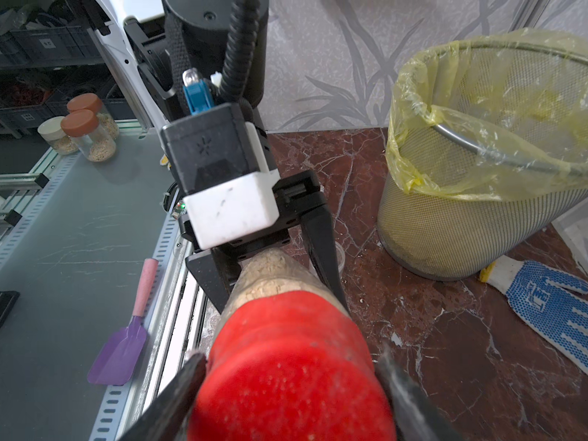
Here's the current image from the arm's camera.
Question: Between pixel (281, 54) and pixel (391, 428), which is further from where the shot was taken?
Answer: pixel (281, 54)

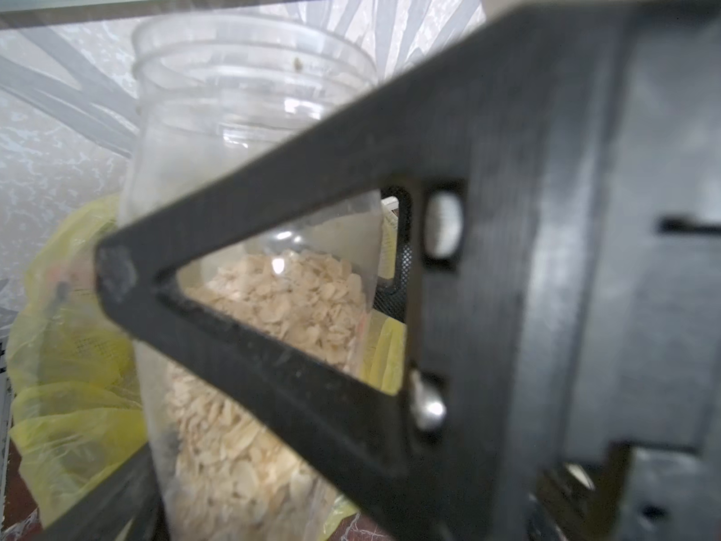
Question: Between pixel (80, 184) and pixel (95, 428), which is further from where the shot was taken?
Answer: pixel (80, 184)

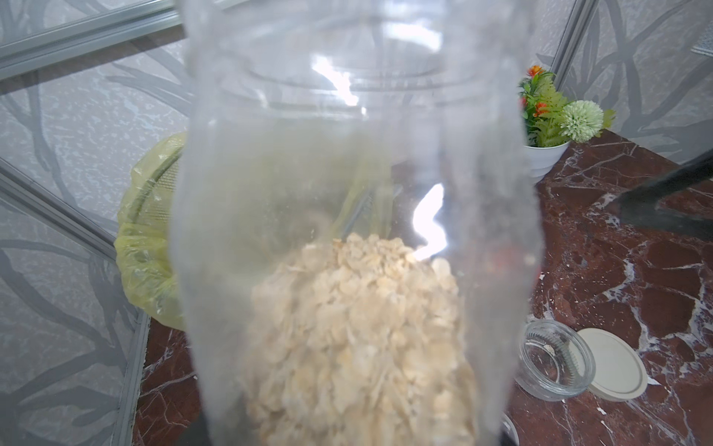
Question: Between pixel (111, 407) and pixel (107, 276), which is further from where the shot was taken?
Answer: pixel (107, 276)

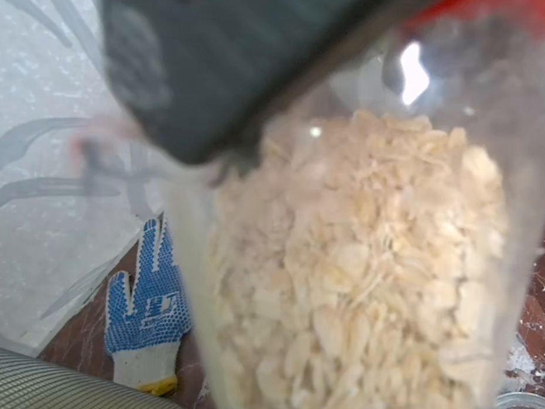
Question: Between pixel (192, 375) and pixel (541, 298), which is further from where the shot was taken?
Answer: pixel (192, 375)

